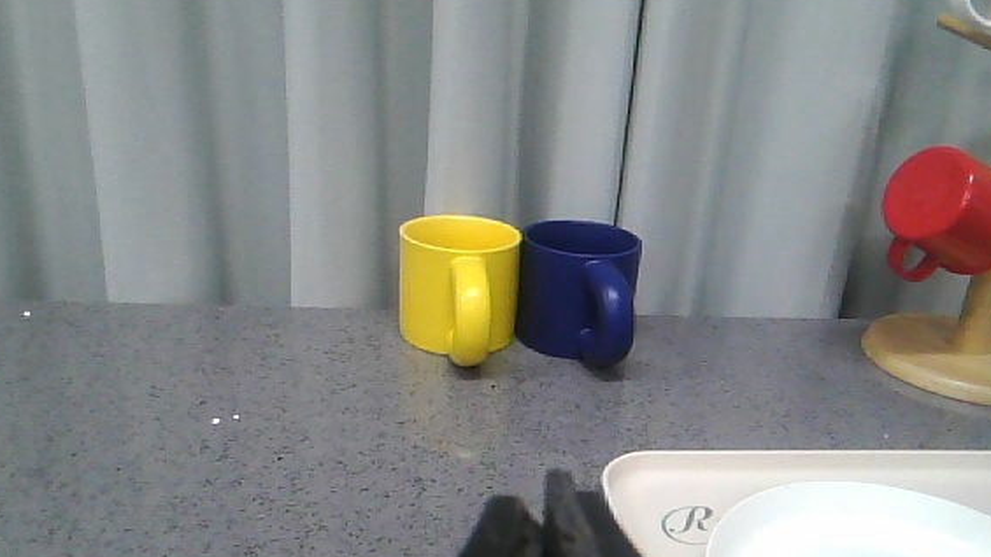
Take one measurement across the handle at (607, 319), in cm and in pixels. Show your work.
Physical size ≈ 6.9 cm
Opposite edges: (604, 365), (611, 266)
Size in pixels = √((611 − 604)² + (365 − 266)²) = 99 px
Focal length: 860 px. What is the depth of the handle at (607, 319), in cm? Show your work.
Depth = focal length × physical size ÷ size in pixels = 860 × 6.9 ÷ 99 = 59.9 cm
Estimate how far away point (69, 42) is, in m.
0.610
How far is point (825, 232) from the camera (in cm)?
70.3
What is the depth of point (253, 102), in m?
0.641
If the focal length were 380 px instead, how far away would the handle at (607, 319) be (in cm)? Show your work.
Depth = focal length × physical size ÷ size in pixels = 380 × 6.9 ÷ 99 = 26.5 cm
